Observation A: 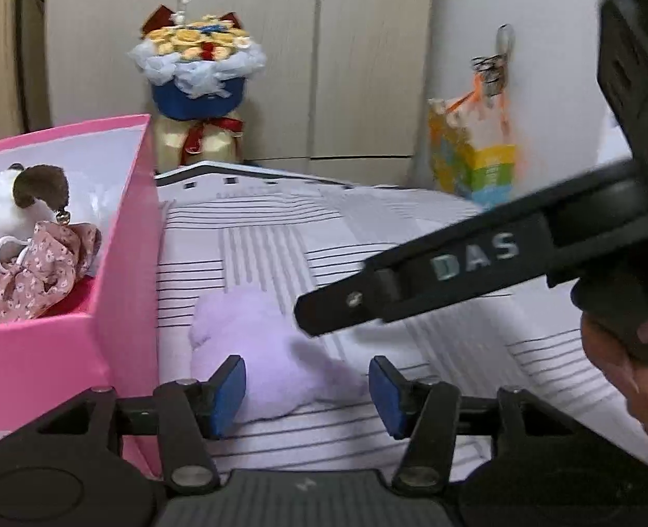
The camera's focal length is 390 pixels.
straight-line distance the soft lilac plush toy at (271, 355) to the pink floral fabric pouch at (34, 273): 0.152 metres.
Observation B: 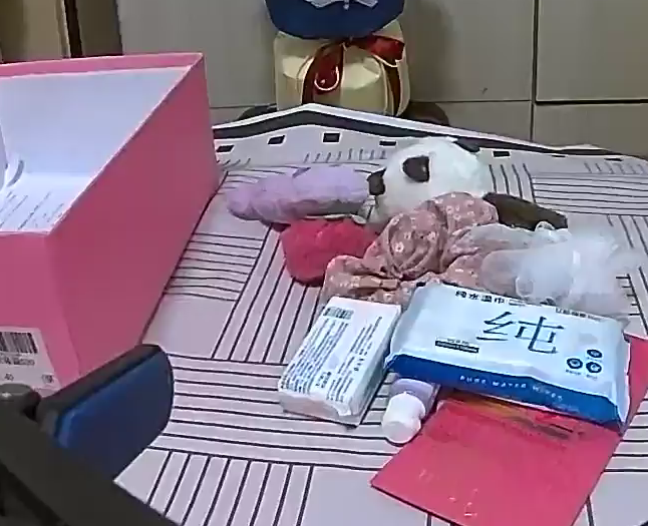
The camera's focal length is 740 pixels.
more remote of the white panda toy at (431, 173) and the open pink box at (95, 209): The white panda toy.
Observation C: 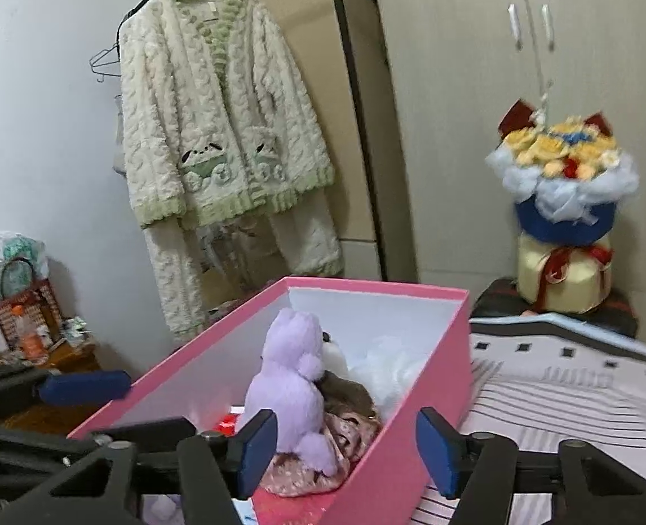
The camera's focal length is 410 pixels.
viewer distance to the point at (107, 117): 1.348 metres.
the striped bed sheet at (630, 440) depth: 0.267 metres.
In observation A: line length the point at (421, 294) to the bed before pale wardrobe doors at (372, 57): 1.069 metres.
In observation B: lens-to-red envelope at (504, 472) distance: 0.331 metres.
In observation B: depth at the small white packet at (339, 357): 0.385 metres.
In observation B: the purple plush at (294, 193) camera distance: 0.501 metres.
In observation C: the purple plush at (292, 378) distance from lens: 0.278 metres.
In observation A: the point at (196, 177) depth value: 0.492 metres.
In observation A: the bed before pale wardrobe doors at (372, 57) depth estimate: 0.984 metres.
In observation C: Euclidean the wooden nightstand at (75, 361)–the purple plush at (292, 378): 1.020 metres.
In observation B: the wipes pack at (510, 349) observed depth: 0.365 metres.
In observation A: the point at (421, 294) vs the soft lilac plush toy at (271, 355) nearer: The point at (421, 294).
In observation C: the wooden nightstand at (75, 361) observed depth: 1.015 metres.
